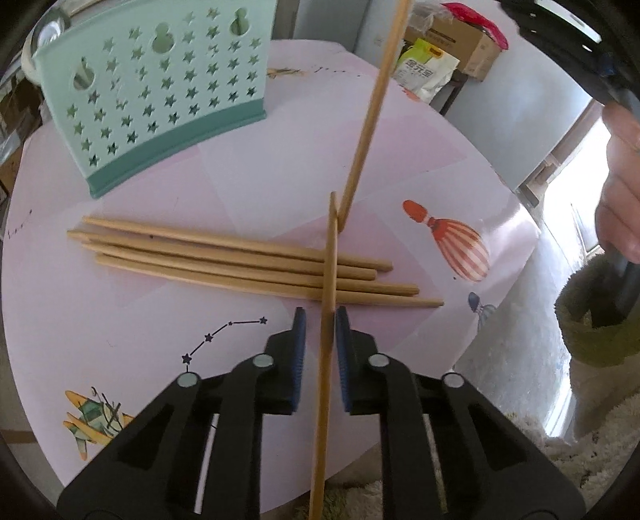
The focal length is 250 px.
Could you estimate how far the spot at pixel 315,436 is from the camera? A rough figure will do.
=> 0.09 m
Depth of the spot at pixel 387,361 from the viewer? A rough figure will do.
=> 0.07 m
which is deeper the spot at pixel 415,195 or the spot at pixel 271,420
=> The spot at pixel 415,195
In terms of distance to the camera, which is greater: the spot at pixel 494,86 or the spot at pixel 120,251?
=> The spot at pixel 494,86
